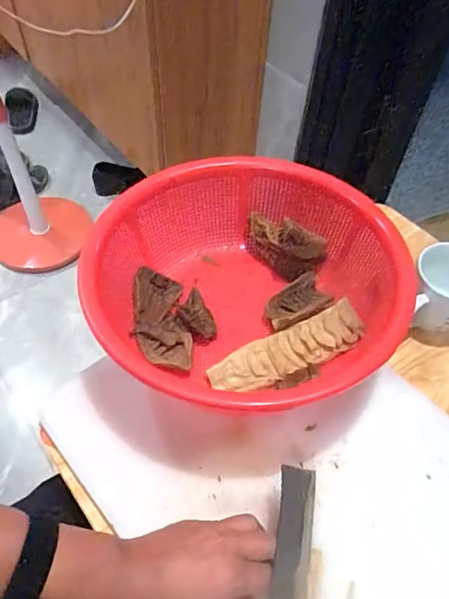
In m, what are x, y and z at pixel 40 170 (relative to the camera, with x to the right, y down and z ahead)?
(-0.571, -0.400, 1.484)

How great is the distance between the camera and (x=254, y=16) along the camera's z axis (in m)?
1.071

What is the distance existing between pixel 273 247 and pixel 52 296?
798 mm

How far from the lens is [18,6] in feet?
3.480

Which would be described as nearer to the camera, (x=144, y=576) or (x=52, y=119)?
(x=144, y=576)

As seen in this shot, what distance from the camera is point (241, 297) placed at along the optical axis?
23.02 inches

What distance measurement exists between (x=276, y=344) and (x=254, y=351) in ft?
0.085

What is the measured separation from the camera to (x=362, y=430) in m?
0.487

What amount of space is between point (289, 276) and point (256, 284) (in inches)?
1.63

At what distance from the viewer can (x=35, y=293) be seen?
4.014 ft

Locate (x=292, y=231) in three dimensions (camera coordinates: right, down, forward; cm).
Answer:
(7.8, -7.8, 55.1)

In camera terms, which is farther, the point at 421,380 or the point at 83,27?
the point at 83,27

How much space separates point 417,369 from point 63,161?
1.420 meters

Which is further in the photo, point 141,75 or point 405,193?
point 405,193

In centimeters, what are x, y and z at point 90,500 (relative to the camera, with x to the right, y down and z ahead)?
(-12.6, 19.0, 45.2)

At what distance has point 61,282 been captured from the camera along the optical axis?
48.49 inches

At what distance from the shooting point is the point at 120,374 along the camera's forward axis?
534 millimetres

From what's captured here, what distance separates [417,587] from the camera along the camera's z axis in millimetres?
408

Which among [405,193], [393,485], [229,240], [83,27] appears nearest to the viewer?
[393,485]

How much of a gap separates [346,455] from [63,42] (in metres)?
1.538

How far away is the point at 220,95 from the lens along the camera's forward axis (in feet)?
4.525

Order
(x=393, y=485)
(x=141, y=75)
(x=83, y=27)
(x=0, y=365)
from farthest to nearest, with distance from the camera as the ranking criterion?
(x=141, y=75), (x=0, y=365), (x=83, y=27), (x=393, y=485)

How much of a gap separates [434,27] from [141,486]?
4.025 feet
